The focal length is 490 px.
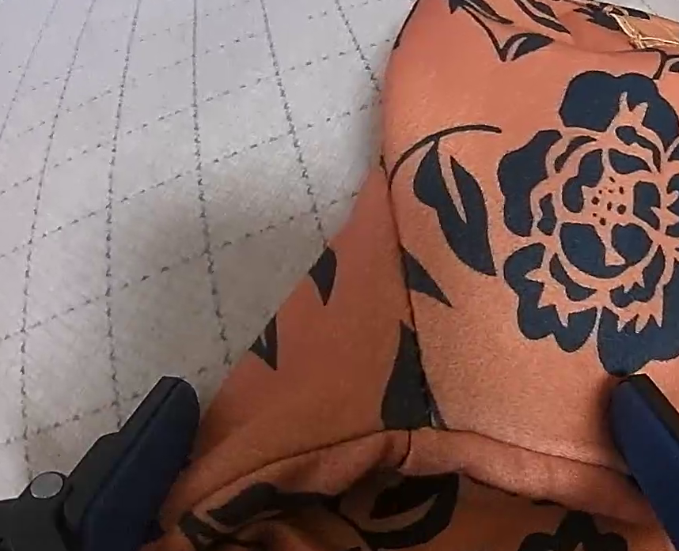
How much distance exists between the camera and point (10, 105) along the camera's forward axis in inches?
8.32

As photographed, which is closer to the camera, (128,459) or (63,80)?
(128,459)

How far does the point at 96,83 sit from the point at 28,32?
11.3 centimetres

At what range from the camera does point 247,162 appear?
0.173 m

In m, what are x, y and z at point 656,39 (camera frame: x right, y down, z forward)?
(0.142, -0.107, 0.166)

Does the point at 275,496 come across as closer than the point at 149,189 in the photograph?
Yes

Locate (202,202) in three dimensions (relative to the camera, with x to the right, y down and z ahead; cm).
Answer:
(-4.9, -2.5, 16.7)

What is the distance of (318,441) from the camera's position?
0.342 feet

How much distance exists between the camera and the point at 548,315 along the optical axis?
0.111 metres

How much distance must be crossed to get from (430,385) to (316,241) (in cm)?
6.5

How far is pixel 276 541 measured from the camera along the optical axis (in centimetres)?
10.1

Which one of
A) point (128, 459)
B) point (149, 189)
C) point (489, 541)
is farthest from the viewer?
point (149, 189)

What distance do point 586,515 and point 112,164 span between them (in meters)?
0.205

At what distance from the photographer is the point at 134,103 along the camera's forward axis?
0.648 feet

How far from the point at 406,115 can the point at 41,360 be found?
5.71 inches

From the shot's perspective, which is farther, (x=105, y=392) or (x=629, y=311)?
(x=105, y=392)

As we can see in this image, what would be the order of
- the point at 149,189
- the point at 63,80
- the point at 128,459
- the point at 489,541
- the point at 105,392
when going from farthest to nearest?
the point at 63,80
the point at 149,189
the point at 105,392
the point at 489,541
the point at 128,459

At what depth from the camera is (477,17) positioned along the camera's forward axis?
0.143 meters

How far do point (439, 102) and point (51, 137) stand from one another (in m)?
0.180

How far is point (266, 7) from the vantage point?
22.0cm

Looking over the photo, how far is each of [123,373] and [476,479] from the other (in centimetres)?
10.6

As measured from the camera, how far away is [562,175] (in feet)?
0.398

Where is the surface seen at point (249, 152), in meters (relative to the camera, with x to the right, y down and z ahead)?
(-0.034, -0.046, 0.176)
